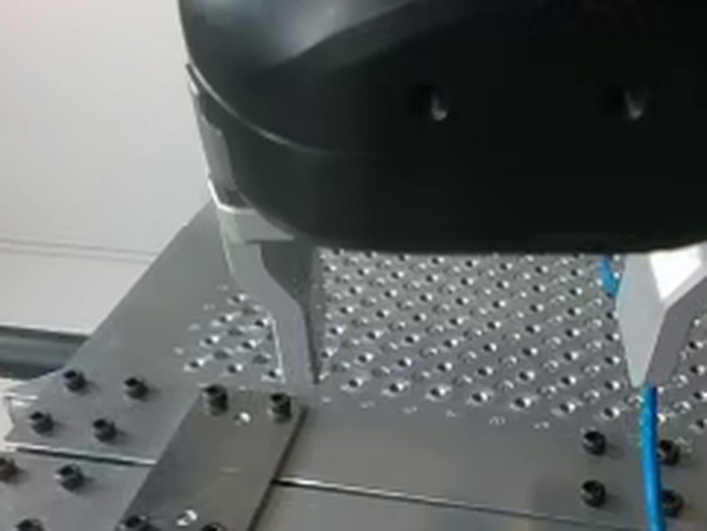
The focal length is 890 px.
The pale wall seen at column 42, row 89 sits 66.9 inches from the camera.
The estimated depth of point column 376, row 462 from the camera is 14.7 inches.
Comparing point column 371, row 473 and point column 22, row 45, the smaller distance from the camera belongs to point column 371, row 473.
When point column 203, row 341 and point column 192, row 118 are compared by camera distance, the farther is point column 192, row 118.
From the viewpoint of this photo, point column 523, row 385 is 16.3 inches away.
The distance between the lens and point column 699, row 350 is 17.0 inches.
